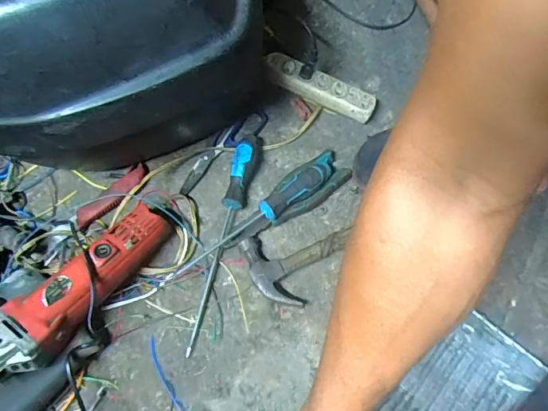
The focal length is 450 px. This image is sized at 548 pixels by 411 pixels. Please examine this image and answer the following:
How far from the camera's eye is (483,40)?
21.8 cm

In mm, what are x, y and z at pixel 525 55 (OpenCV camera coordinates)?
(117, -70, 210)

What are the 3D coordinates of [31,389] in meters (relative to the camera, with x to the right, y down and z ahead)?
(-0.270, 0.205, 0.503)

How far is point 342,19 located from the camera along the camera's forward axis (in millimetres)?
797

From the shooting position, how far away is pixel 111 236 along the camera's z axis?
21.83 inches

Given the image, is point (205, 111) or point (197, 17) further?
point (205, 111)

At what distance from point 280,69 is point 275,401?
17.93 inches

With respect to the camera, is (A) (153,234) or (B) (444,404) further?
(A) (153,234)

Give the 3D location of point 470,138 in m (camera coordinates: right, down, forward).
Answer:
(0.108, -0.037, 0.248)

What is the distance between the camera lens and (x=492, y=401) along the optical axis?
1.694 ft

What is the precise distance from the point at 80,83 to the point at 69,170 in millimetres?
237

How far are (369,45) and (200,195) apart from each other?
39.1 cm

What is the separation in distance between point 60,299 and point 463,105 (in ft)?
1.48

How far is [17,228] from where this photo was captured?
0.60m

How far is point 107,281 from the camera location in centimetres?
52.9

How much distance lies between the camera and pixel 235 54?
496 mm

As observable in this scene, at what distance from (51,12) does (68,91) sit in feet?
0.24

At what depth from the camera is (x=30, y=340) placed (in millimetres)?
470

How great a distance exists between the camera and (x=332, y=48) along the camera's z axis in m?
0.77

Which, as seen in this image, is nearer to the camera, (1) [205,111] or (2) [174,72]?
(2) [174,72]

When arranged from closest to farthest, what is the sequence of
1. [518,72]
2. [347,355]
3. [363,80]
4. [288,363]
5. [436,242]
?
[518,72] → [436,242] → [347,355] → [288,363] → [363,80]

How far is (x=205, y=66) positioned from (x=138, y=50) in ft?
0.23

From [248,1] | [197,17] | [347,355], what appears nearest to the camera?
[347,355]
